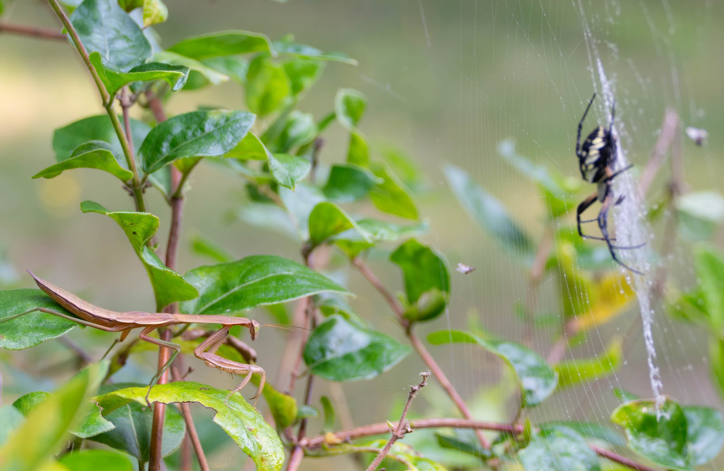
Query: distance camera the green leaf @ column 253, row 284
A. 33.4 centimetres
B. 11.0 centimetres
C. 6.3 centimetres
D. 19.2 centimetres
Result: D
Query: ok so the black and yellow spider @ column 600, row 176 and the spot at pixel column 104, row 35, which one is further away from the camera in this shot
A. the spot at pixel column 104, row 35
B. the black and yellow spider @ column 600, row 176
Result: B
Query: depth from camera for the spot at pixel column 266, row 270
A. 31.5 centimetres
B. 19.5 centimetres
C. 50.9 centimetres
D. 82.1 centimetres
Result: B
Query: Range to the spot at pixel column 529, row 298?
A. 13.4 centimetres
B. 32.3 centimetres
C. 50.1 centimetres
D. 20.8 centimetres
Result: B
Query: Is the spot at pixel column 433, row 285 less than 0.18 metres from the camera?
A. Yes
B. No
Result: B
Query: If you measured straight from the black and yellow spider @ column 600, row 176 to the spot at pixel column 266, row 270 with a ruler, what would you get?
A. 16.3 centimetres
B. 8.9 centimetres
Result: A
